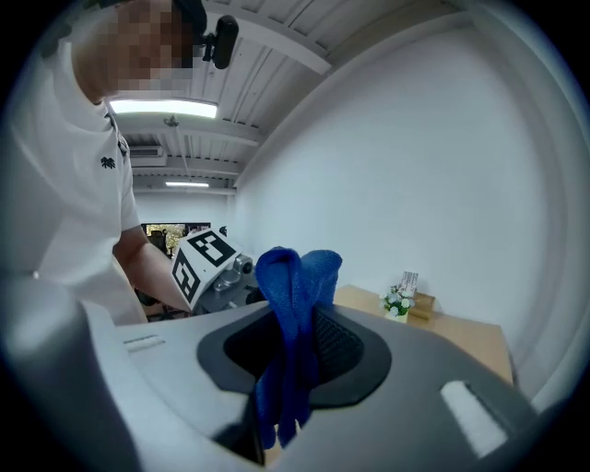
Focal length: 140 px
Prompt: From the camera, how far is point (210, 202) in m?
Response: 4.275

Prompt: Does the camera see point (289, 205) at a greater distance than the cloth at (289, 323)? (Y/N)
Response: Y.

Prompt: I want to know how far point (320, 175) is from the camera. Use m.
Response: 1.192

